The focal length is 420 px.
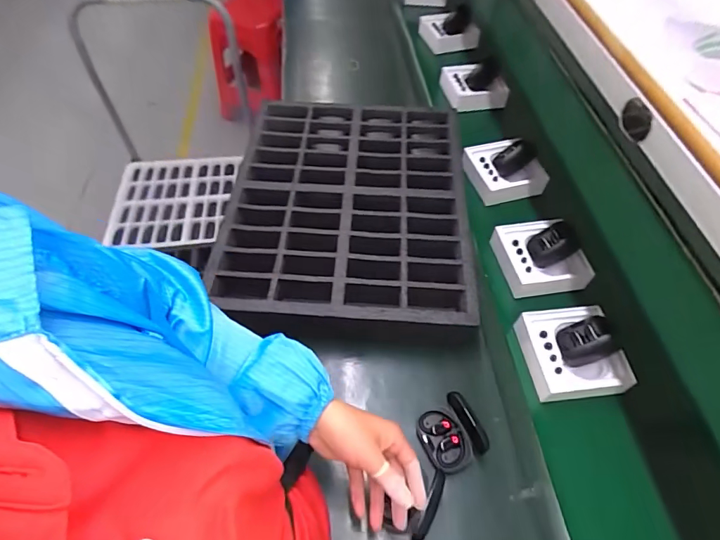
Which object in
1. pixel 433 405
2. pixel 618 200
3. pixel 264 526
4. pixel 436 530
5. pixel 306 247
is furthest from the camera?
pixel 618 200

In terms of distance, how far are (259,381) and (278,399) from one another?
0.03 m

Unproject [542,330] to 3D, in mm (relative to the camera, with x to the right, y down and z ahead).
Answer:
(299, 99, 693)

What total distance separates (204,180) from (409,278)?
50.48 inches

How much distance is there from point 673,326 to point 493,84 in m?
0.68

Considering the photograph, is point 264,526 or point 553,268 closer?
point 264,526

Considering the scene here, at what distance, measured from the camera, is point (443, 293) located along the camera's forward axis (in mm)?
675

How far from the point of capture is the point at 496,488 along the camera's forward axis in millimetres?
592

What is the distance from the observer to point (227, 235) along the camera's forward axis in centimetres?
73.4

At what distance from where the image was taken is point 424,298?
0.68 meters

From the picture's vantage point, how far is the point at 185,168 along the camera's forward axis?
1.69m

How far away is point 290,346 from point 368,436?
0.12 m

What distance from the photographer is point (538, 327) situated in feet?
2.27

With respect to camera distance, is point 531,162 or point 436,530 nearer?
point 436,530

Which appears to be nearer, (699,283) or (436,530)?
(436,530)

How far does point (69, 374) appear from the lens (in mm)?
182

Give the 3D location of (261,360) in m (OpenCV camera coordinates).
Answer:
(-0.095, 0.087, 0.407)

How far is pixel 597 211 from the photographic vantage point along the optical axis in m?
0.84

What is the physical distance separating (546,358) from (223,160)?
149.3cm

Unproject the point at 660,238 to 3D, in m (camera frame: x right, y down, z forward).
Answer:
(0.565, -0.059, 0.793)

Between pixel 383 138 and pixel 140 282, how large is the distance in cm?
70.2

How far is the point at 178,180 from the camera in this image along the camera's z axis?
1673 millimetres

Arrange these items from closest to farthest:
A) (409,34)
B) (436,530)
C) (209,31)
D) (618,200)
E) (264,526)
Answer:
(264,526)
(436,530)
(618,200)
(409,34)
(209,31)
